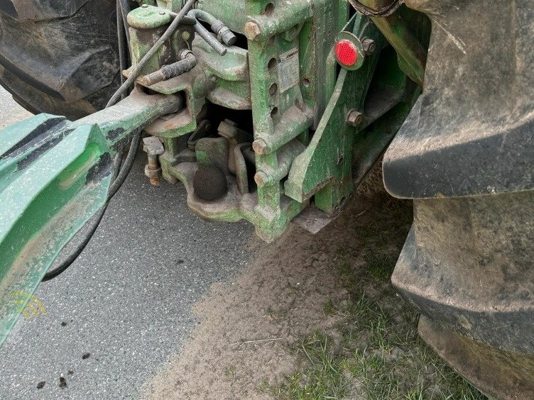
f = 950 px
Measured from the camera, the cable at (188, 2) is 6 feet away.
